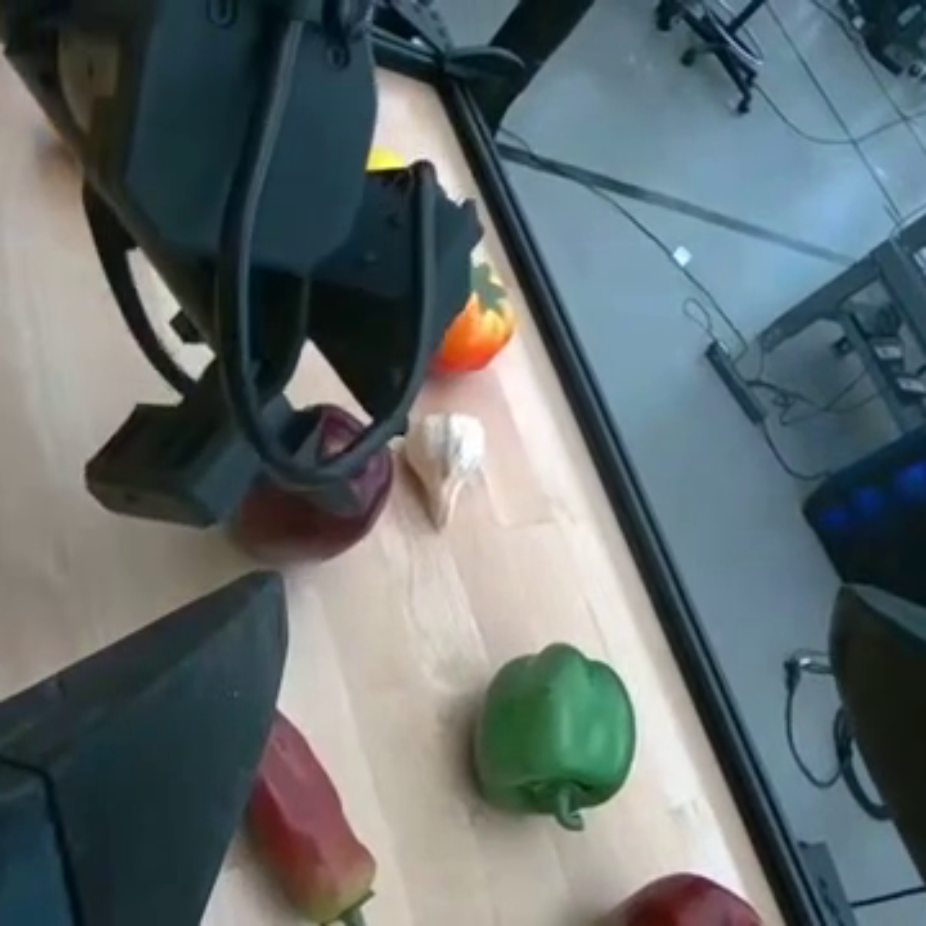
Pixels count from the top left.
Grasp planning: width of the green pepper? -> 7.8 centimetres
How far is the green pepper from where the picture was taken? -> 40.7 centimetres
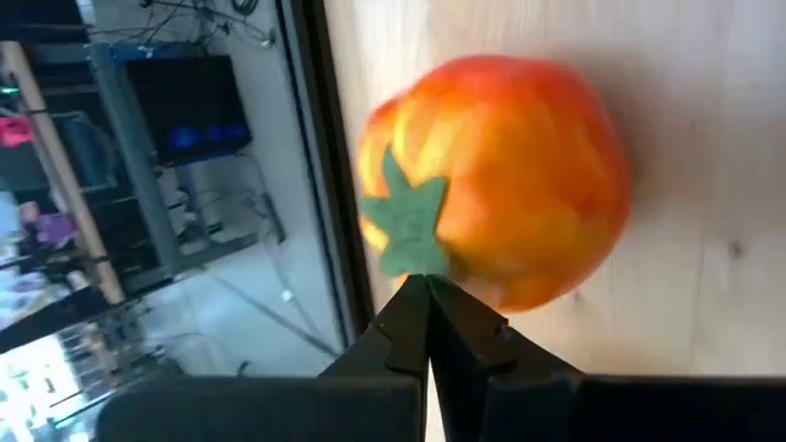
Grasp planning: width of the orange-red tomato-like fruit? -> 7.0 centimetres
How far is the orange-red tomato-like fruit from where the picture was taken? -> 9.8 centimetres
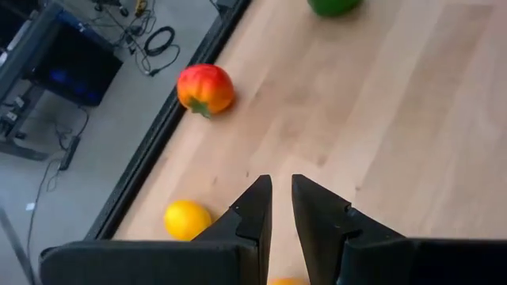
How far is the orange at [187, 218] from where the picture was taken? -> 31.3 centimetres
